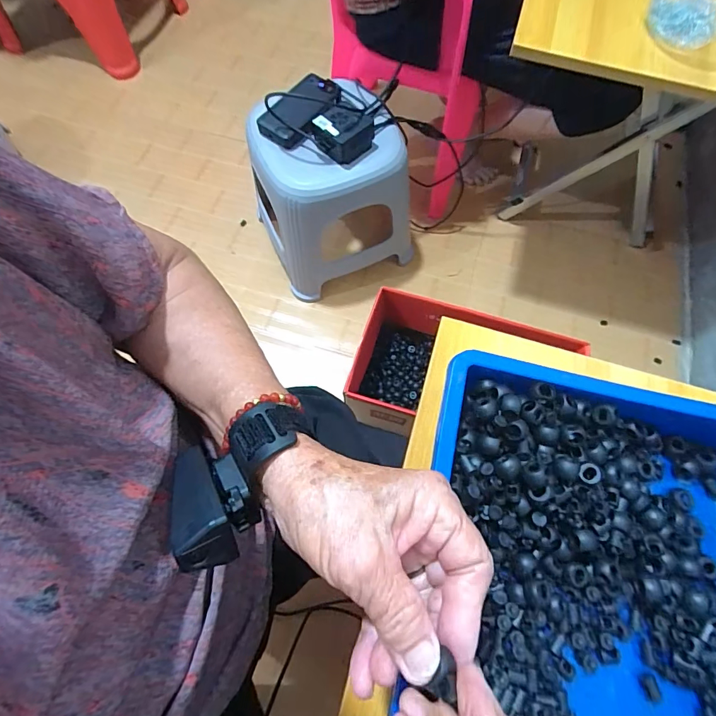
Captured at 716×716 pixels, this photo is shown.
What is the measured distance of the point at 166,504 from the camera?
10.63 inches

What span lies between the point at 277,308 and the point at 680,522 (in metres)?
0.82

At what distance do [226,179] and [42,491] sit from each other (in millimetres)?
1069

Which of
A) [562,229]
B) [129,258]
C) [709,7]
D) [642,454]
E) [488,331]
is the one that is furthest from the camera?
[562,229]

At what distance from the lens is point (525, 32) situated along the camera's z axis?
49.0 cm

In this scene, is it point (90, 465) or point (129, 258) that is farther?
point (129, 258)

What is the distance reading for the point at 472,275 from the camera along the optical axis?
972 mm

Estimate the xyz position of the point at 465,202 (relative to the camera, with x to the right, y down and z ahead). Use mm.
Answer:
(285, -410, 1023)

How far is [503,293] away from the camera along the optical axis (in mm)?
952

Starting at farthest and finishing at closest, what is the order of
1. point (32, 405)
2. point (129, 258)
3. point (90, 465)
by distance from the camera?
point (129, 258)
point (90, 465)
point (32, 405)

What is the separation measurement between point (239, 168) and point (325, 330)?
53.0 centimetres

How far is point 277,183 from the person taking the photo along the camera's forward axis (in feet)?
2.29

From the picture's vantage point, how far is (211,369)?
0.880 feet

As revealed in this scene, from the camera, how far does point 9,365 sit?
17.1 cm

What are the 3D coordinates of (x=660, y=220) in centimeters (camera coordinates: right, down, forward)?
(85.7, -39.1, 108.1)

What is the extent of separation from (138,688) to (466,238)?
98.7cm

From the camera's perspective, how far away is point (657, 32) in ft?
1.61

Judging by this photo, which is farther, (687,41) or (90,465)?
(687,41)

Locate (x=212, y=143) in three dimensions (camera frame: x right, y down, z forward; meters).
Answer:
(-0.395, -0.596, 1.109)

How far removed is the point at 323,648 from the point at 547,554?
0.60 metres

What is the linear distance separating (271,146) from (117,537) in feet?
2.22

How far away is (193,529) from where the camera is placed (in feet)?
0.71

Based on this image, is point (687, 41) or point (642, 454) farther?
point (687, 41)
